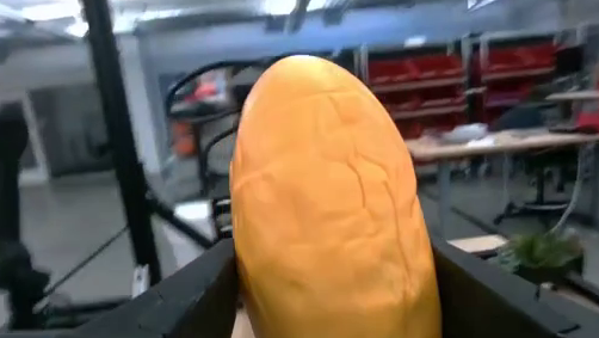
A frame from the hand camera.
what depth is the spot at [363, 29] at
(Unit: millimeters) Around 4686 mm.
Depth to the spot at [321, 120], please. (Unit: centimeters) Approximately 9 cm.
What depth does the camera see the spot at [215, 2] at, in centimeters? It's 462 cm away.
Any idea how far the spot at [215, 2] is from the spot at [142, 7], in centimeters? Roughly 86 cm.
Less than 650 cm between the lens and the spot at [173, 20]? yes
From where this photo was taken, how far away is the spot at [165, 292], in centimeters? Approximately 7 cm.
